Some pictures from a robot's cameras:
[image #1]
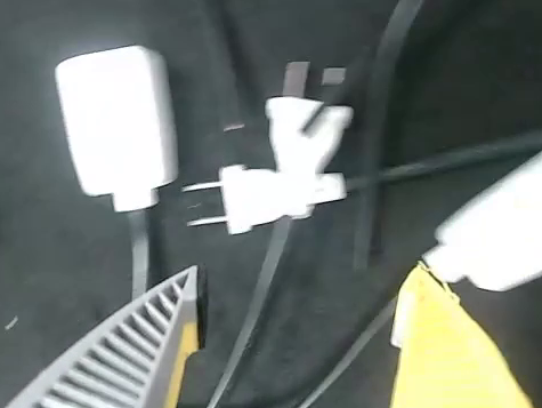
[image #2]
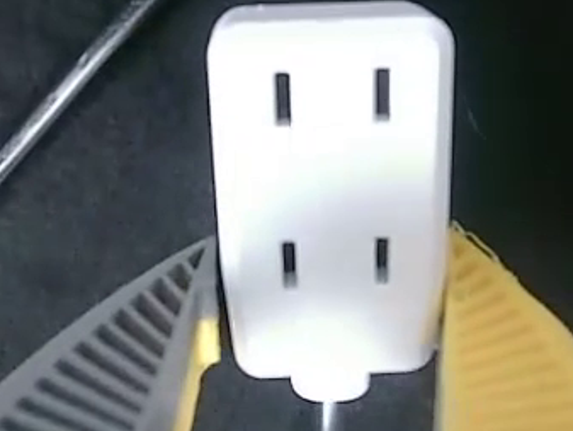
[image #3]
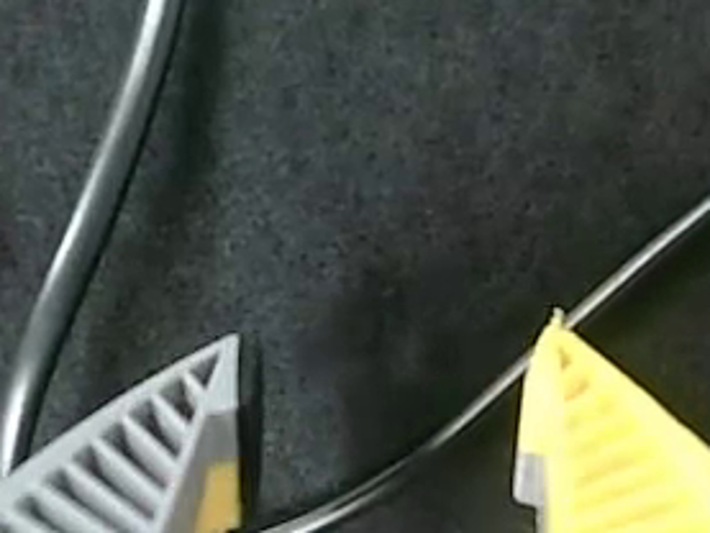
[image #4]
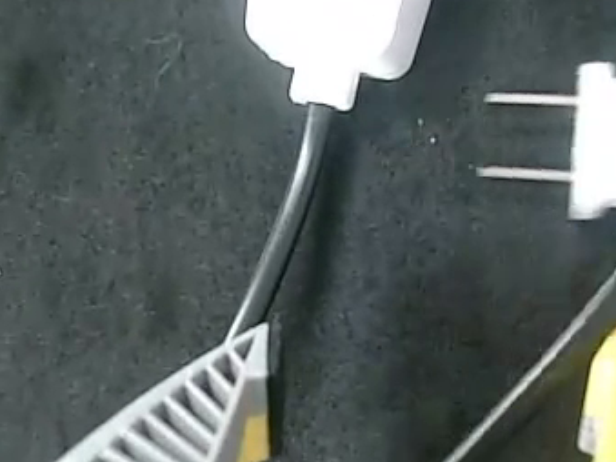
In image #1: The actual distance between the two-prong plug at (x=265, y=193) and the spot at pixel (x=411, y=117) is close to 6 centimetres.
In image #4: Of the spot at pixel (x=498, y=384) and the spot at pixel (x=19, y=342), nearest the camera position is the spot at pixel (x=498, y=384).
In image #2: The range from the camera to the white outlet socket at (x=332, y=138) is 10 centimetres.
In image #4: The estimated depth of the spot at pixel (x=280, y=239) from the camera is 16 centimetres.
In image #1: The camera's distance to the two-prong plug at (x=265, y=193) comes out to 18 centimetres.
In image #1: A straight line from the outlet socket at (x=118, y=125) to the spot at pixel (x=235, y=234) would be 6 centimetres long.
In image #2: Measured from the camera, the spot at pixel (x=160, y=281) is 12 centimetres away.
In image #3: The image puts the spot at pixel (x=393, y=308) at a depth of 14 centimetres.
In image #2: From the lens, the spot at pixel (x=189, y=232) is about 15 centimetres away.
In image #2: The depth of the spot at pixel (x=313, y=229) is 11 centimetres.
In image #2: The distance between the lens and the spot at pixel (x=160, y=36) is 14 centimetres.
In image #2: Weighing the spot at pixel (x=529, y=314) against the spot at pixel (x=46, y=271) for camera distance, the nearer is the spot at pixel (x=529, y=314).
